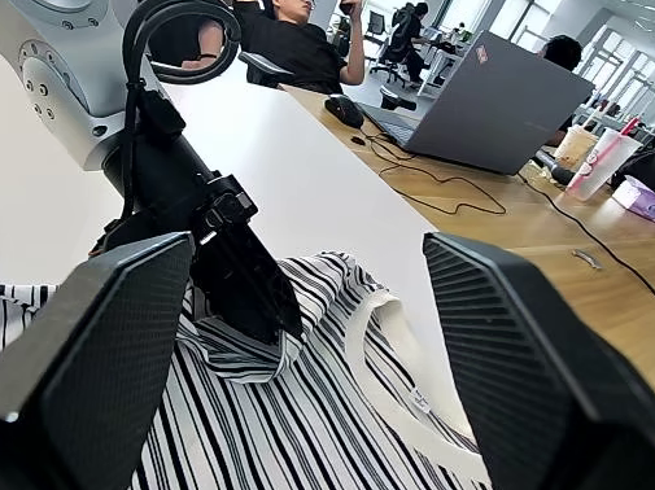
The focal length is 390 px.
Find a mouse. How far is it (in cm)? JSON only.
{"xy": [340, 105], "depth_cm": 79.7}
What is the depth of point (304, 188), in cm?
48.1
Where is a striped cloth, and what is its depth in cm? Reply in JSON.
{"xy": [260, 423], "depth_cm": 21.6}
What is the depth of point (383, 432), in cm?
23.9
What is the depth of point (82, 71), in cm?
19.6
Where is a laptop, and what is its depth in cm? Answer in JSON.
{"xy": [502, 104], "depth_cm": 75.6}
